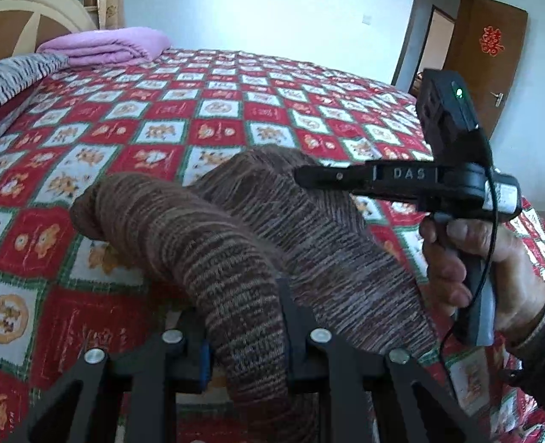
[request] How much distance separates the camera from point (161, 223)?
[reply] Approx. 4.5 inches
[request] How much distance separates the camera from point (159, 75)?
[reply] Approx. 25.0 inches
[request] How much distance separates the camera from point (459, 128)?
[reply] Approx. 5.3 inches
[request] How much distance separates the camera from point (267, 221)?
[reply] Approx. 7.0 inches
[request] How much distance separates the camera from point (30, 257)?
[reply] Approx. 6.6 inches
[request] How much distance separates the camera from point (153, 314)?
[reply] Approx. 7.0 inches
